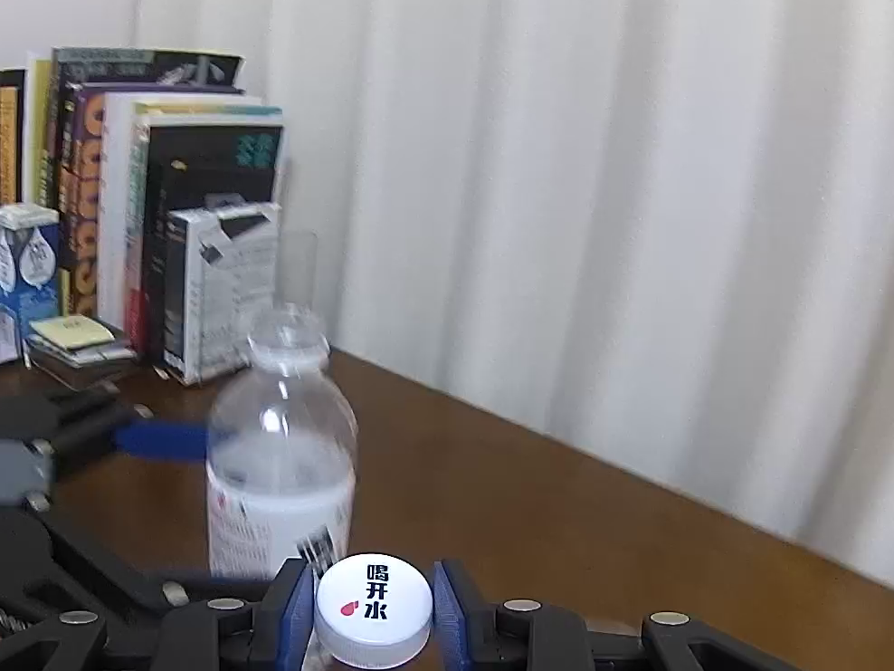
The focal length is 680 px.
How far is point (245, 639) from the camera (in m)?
0.09
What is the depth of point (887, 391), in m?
0.41
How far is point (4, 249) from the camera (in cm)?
53.6
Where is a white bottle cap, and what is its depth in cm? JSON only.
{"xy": [374, 602], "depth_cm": 12.3}
